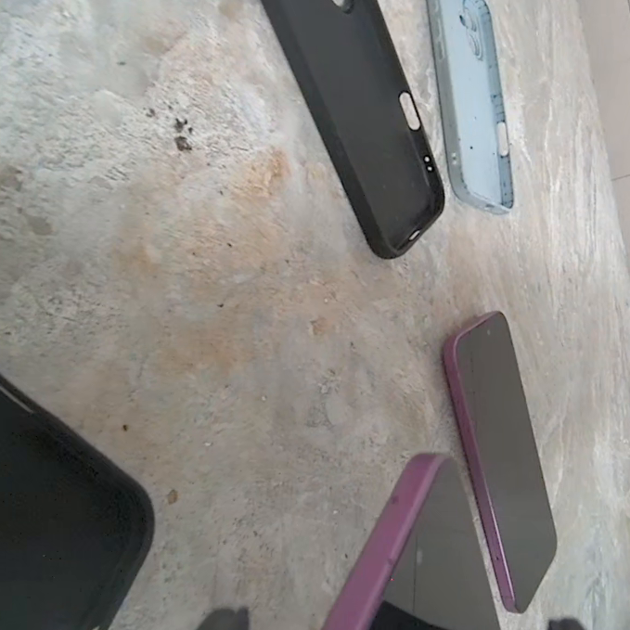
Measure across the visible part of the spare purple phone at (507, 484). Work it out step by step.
True span ≈ 14.6 cm
Opposite edges: (471, 324), (533, 597)
Span in the image = √((533 - 471)² + (597 - 324)²) = 280 px
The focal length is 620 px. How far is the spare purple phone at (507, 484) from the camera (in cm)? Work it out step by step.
Distance = focal length · true span / span in the image = 620 · 14.6 / 280 = 32.3 cm
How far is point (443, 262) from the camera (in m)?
0.35
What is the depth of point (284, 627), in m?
0.21
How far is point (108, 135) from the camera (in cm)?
19.2
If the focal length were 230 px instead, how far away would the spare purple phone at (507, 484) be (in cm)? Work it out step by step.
Distance = focal length · true span / span in the image = 230 · 14.6 / 280 = 12.0 cm
